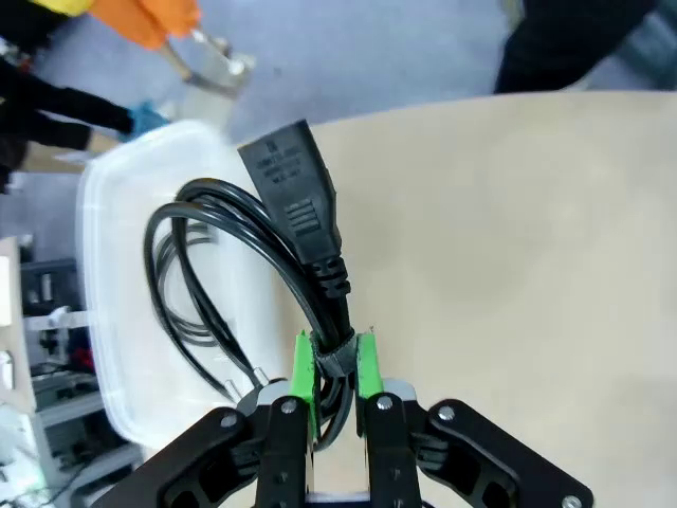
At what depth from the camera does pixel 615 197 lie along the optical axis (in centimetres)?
31.9

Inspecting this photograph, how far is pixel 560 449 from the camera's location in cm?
33.1

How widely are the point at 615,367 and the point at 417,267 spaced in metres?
0.244

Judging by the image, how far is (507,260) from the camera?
357 millimetres

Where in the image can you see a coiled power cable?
(302, 212)

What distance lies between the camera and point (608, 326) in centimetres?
32.0

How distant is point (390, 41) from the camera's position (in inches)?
50.31

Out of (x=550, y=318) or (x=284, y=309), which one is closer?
(x=550, y=318)

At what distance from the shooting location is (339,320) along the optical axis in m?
0.145

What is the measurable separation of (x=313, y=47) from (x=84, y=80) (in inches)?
65.16

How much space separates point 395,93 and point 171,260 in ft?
3.586

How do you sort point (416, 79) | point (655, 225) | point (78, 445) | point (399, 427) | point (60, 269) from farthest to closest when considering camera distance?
point (60, 269), point (78, 445), point (416, 79), point (655, 225), point (399, 427)

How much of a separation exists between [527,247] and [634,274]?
0.126 m

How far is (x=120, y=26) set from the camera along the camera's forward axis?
1.034 meters

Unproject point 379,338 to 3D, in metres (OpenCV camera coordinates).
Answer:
(0.044, 0.081, 0.397)

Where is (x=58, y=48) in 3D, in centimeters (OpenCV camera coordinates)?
(-220.1, -167.6, 209.6)

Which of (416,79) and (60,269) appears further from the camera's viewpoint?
(60,269)

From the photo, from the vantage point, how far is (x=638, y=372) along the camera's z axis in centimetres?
30.6
